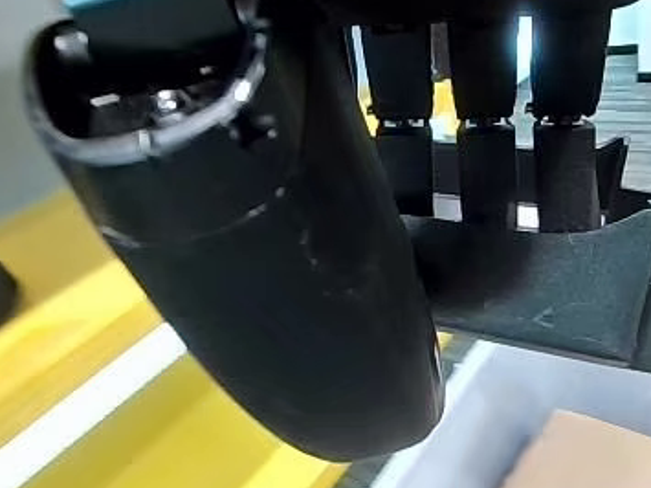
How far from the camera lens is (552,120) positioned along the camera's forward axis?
104mm

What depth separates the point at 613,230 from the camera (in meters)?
0.087

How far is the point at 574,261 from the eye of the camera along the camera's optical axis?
8.8cm

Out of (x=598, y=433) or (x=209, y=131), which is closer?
(x=209, y=131)

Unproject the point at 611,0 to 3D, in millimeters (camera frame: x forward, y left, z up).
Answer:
(63, -36, 31)

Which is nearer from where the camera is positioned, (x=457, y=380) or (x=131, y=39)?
(x=131, y=39)

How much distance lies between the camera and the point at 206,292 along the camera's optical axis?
66 millimetres

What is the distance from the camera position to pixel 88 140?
2.22 inches

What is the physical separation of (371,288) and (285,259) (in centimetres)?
1.3

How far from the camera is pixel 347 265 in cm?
6.6

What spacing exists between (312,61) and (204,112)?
1.3 centimetres

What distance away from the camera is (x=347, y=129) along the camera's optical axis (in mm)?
62

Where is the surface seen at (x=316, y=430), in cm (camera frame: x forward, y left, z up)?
(8.4, 0.1, -2.7)

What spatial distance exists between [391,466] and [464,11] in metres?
0.457

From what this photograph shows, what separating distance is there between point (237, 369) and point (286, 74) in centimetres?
4.0

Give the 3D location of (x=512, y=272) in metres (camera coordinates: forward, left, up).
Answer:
(0.091, -0.032, -0.005)

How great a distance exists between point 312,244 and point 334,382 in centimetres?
2.3

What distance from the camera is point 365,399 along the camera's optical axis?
8.0cm

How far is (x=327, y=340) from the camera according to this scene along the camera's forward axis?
0.071 metres
